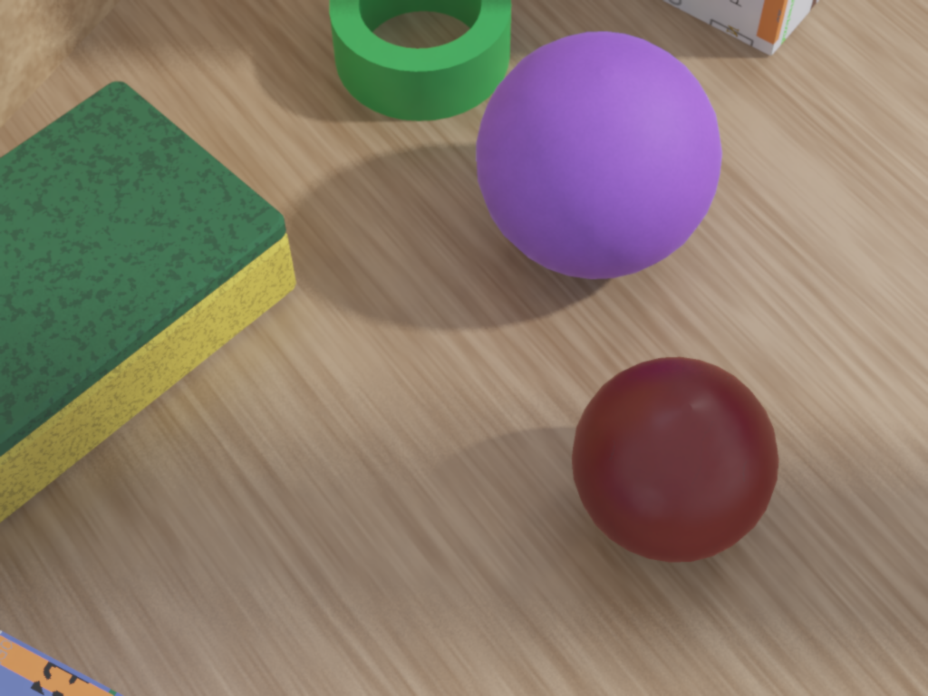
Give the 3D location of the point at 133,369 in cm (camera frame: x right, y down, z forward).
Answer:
(-7.3, 0.5, 32.3)

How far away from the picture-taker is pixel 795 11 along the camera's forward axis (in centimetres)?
39.1

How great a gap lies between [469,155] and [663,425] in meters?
0.117

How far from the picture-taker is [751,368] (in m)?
0.344

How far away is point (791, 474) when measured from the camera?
0.329m

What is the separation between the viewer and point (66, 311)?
32.0 centimetres

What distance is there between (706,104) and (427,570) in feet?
0.395

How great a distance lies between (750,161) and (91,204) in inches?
6.49

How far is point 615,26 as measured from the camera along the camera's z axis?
402mm

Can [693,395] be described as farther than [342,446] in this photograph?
No

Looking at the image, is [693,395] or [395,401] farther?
[395,401]

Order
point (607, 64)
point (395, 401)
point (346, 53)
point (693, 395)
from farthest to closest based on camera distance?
point (346, 53) → point (395, 401) → point (607, 64) → point (693, 395)

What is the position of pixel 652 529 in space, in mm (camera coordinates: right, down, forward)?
(37, 36, 291)

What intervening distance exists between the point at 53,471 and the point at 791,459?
165 mm

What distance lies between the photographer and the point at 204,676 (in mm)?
305

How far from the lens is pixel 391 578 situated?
31.6cm

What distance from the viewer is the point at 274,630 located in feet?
1.018
